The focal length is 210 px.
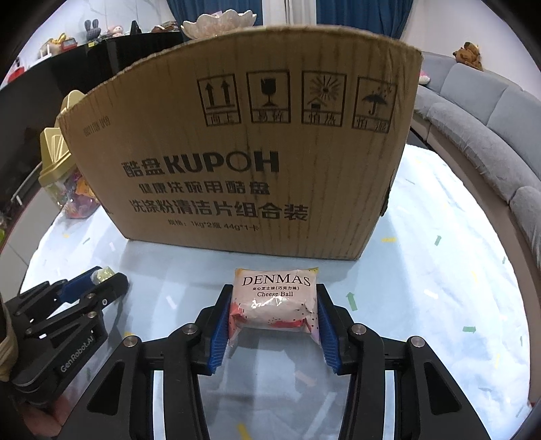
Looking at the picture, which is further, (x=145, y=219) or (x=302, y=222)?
(x=145, y=219)

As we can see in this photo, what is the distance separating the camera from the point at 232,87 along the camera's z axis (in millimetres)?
69

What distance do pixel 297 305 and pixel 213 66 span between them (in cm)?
11.1

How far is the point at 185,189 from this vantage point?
0.119 metres

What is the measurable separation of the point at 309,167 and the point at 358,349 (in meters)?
0.082

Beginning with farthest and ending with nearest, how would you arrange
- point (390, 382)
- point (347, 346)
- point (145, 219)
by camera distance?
point (145, 219)
point (390, 382)
point (347, 346)

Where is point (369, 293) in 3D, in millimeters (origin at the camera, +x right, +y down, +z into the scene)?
(71, 46, 140)

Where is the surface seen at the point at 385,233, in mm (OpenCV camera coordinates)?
(104, 0, 174)

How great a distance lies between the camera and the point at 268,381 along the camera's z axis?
0.106 metres

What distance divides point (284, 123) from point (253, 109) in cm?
1.5

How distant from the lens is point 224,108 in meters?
0.077

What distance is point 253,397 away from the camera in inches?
3.89

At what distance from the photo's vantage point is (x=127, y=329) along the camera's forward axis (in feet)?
0.412

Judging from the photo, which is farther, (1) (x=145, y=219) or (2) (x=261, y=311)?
(1) (x=145, y=219)

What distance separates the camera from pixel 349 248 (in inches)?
5.67

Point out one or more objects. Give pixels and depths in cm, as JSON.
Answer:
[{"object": "snack packet", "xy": [275, 299], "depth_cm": 9.6}]

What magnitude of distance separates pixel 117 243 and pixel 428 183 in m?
0.392

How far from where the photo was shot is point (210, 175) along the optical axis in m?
0.108
